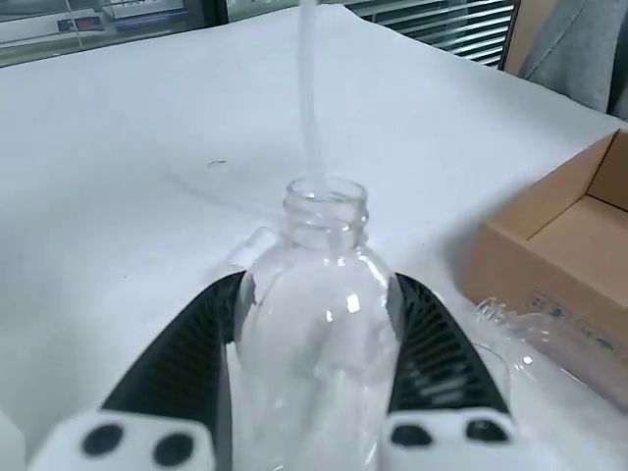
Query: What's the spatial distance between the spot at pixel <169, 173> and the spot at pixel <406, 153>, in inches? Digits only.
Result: 8.3
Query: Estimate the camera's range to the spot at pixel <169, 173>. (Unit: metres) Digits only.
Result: 0.371
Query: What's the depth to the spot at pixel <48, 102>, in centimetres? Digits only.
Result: 47.5
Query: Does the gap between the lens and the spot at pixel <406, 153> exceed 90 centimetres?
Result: nope
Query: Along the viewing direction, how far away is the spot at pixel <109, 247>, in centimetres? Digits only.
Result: 29.5
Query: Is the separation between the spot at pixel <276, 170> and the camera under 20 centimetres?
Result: nope
